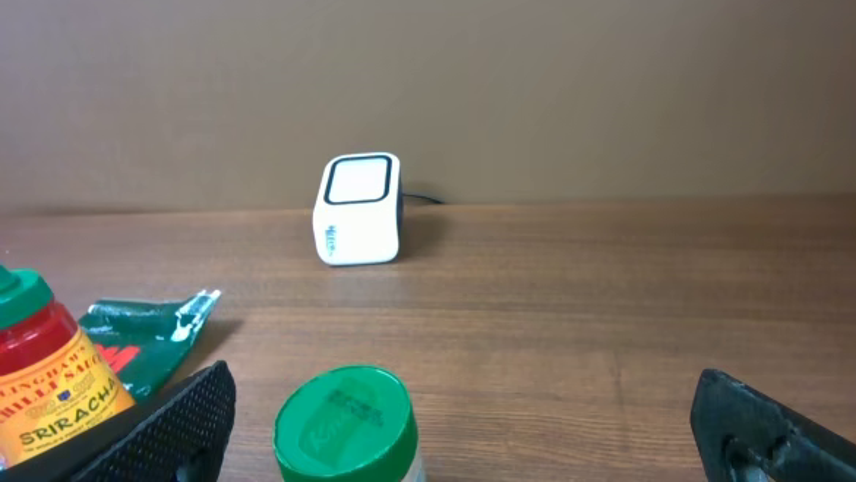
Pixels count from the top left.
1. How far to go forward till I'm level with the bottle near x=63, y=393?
Something like 97 millimetres.
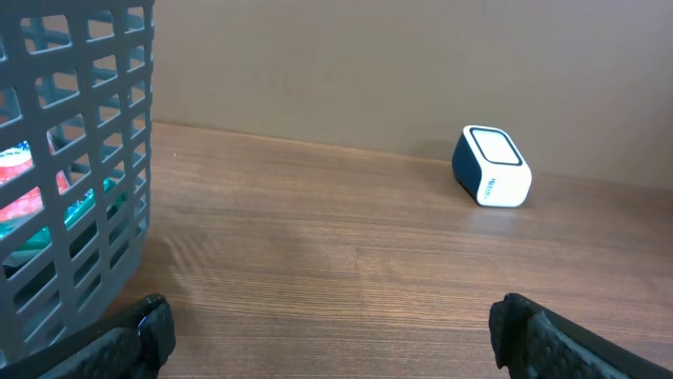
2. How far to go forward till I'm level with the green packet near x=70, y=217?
Something like 94 millimetres.
